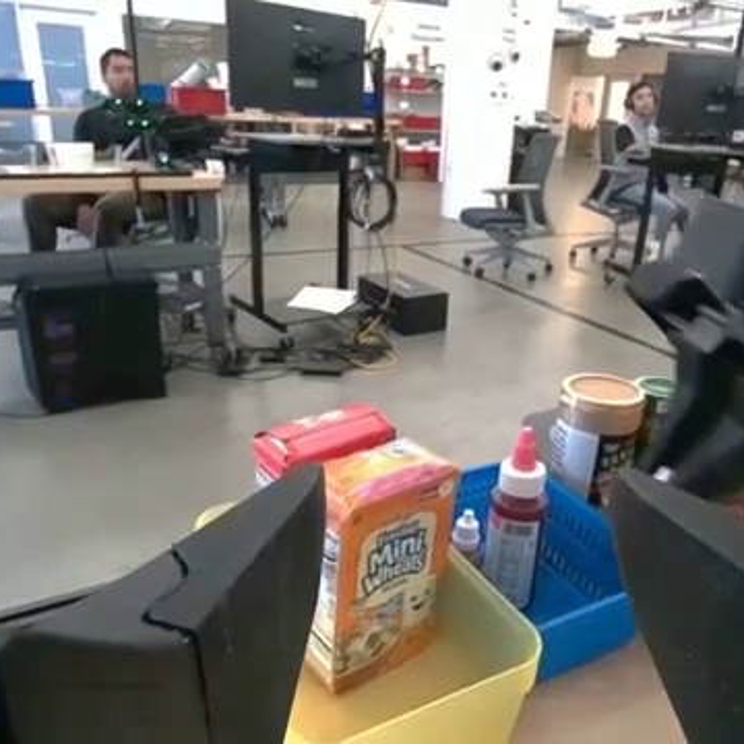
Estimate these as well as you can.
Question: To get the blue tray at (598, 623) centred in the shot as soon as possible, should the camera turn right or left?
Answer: Right.

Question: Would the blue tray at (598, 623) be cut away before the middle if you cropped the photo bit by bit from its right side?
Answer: Yes.

